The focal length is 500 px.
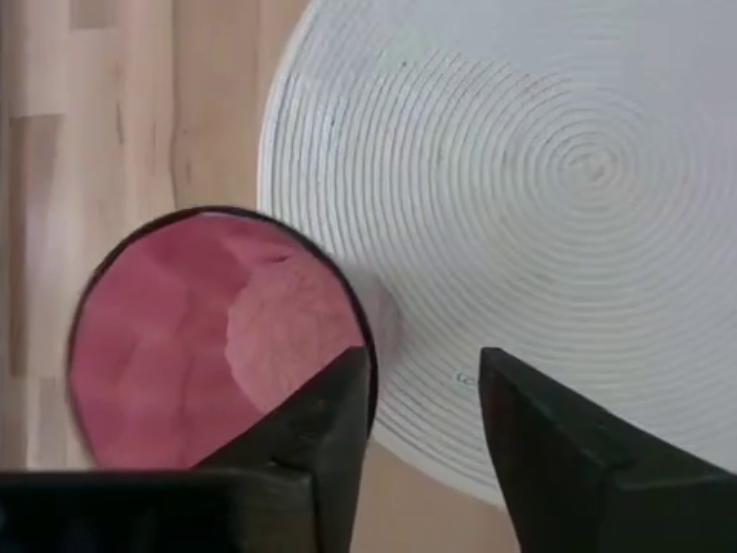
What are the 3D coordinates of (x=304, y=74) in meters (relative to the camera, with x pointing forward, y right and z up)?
(0.290, -0.037, 0.117)

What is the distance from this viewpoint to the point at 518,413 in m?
0.08

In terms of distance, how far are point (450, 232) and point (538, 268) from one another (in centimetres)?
5.1

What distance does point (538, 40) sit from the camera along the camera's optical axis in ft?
0.87

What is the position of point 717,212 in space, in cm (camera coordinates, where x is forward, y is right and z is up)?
(24.9, 17.9, 3.3)

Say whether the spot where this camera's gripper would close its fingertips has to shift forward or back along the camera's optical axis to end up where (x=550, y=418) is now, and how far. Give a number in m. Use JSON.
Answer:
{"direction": "back", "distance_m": 0.038}

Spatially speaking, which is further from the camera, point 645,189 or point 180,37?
point 180,37

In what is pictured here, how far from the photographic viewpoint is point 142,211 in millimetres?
309

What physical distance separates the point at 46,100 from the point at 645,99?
358 millimetres

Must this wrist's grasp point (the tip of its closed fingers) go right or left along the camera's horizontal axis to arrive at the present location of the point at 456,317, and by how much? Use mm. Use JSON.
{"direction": "right", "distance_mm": 36}

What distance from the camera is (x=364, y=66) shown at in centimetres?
28.4

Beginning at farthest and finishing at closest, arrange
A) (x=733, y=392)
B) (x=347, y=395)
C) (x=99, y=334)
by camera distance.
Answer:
(x=733, y=392) > (x=99, y=334) > (x=347, y=395)

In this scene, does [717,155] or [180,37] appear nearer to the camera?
[717,155]

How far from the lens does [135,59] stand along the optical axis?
0.31 meters

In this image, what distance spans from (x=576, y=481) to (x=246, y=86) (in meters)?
0.29

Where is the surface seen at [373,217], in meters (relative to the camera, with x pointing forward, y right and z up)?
(0.282, 0.003, 0.033)

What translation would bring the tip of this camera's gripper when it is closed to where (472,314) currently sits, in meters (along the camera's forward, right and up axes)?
(0.162, 0.044, 0.000)

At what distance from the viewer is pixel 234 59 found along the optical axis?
0.30 metres

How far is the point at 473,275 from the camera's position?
272mm

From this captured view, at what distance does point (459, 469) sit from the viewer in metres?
0.27

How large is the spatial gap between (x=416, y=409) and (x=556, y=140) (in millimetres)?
165

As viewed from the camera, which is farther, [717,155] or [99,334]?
[717,155]

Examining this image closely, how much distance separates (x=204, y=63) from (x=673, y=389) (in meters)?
0.32

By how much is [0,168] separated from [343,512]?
0.36 meters

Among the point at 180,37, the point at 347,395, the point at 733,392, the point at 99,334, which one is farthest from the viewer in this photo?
the point at 180,37

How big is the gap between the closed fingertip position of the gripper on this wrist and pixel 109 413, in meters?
0.10

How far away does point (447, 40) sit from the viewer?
0.903 ft
